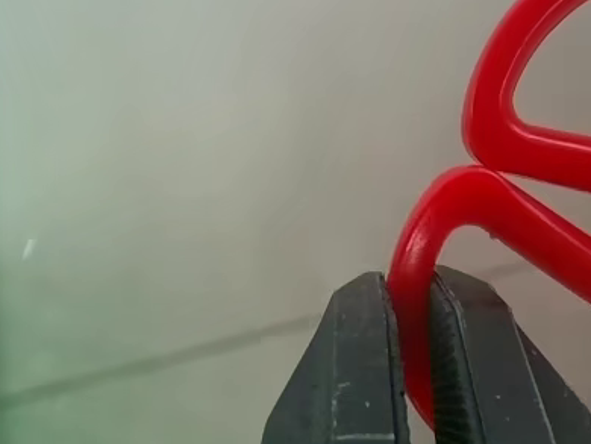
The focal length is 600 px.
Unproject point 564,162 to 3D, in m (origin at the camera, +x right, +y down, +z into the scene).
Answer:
(0.039, -0.009, 0.084)

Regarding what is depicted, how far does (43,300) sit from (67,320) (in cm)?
1.3

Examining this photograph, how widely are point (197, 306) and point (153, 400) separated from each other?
26mm

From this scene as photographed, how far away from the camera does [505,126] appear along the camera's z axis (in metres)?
0.09

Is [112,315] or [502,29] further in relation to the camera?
[112,315]

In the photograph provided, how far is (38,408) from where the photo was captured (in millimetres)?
172

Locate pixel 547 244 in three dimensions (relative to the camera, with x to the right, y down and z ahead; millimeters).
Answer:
(36, 3, 82)

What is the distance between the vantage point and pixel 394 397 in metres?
0.06

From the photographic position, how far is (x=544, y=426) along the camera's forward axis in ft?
0.19

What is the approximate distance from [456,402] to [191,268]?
4.26 inches

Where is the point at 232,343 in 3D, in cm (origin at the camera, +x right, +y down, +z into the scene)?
(-1.5, 3.0, 15.0)

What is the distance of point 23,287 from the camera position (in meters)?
0.19

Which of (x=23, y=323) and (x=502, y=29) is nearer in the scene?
(x=502, y=29)

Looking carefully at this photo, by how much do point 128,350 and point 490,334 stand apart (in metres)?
0.12

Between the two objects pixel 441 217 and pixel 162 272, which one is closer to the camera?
pixel 441 217

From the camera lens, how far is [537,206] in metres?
0.08

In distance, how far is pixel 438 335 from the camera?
3.08 inches

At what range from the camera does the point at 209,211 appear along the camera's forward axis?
0.543 feet

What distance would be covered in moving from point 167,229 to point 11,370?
0.06m

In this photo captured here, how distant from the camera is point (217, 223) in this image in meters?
0.16
